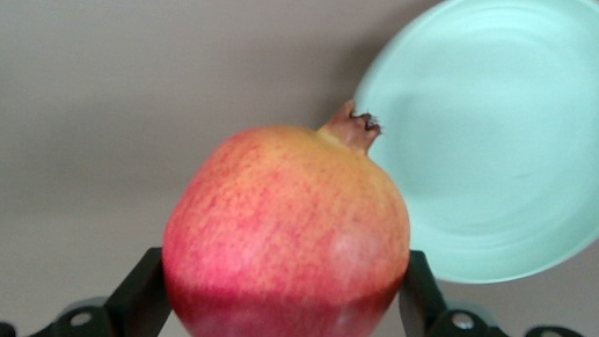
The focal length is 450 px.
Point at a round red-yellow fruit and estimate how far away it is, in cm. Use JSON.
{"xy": [286, 244], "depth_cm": 11.9}
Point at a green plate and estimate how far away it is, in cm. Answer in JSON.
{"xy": [513, 97], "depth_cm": 33.3}
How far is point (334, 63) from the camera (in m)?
0.317
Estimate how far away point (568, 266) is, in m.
0.381
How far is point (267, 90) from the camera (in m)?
0.318
